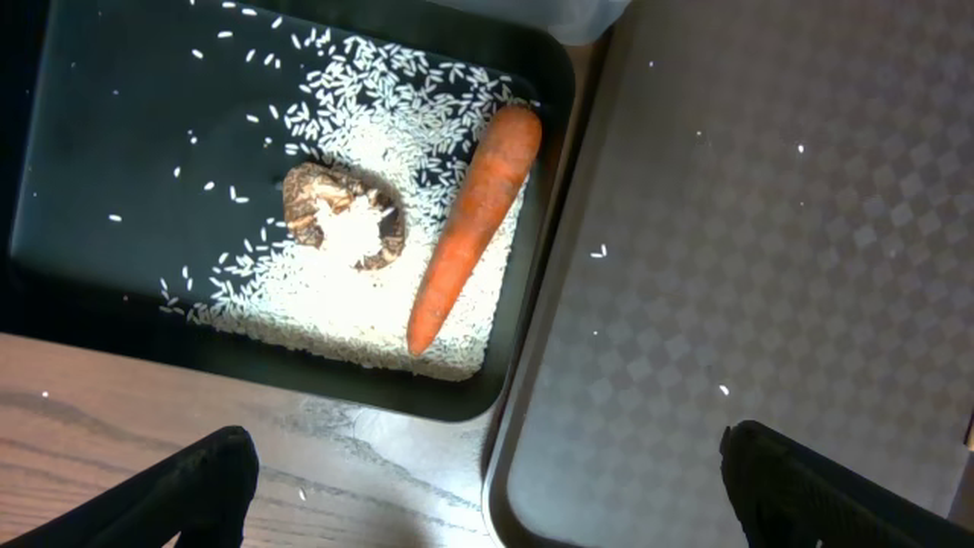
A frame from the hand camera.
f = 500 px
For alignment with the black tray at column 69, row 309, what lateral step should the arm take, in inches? 8.5 in to the left
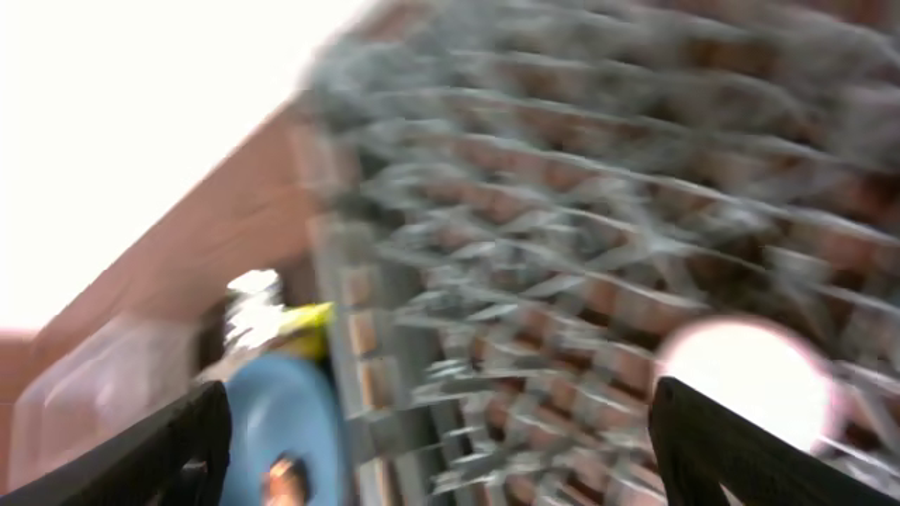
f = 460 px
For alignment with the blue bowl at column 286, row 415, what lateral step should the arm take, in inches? 6.7 in to the left
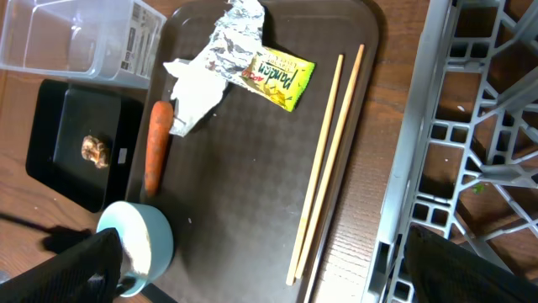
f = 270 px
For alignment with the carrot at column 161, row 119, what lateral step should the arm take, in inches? 5.6 in to the left
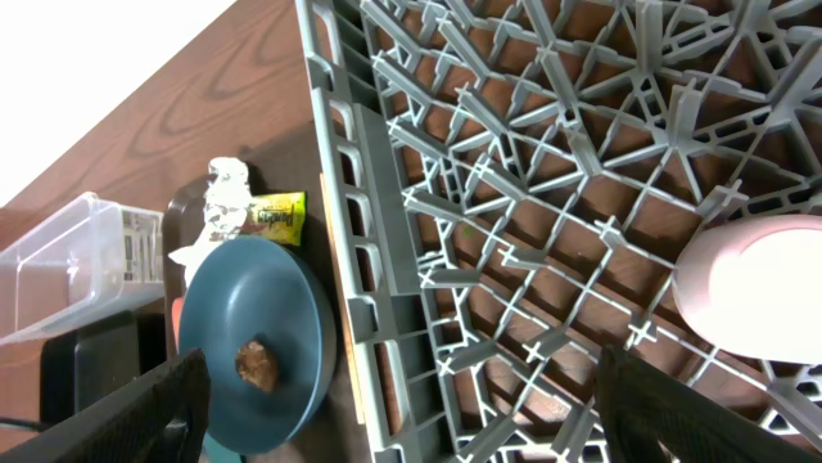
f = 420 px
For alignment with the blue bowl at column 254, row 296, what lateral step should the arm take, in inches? 6.6 in to the left
